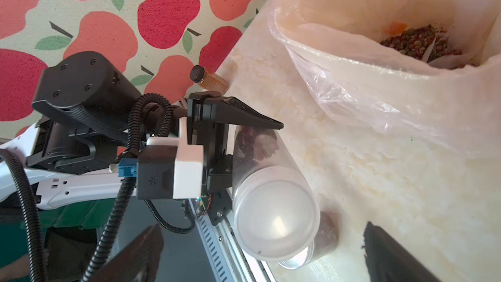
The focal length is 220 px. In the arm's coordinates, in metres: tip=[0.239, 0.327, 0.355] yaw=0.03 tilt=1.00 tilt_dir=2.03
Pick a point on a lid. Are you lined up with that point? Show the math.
Lid: at (275, 209)
Spot straight below the gripper: (307, 233)
Gap right in the picture ~ -0.013 m
Gap up in the picture ~ 0.012 m
Picture right, in the arm's axes = (cos(yaw), sin(yaw)) = (cos(0.03), sin(0.03)) = (1.000, 0.030)
Picture up, in the arm's axes = (-sin(yaw), cos(yaw)) = (-0.030, 1.000)
Move = gap right * picture right + gap up * picture up = -0.013 * (1.000, 0.030) + 0.012 * (-0.030, 1.000) = (-0.013, 0.012) m
Goal = tip + move = (0.239, 0.327) + (-0.013, 0.012) = (0.226, 0.339) m
Distance to move = sqrt((-0.013)**2 + 0.012**2) = 0.018 m
Lined up (within 0.02 m)? 0.018 < 0.02, so yes
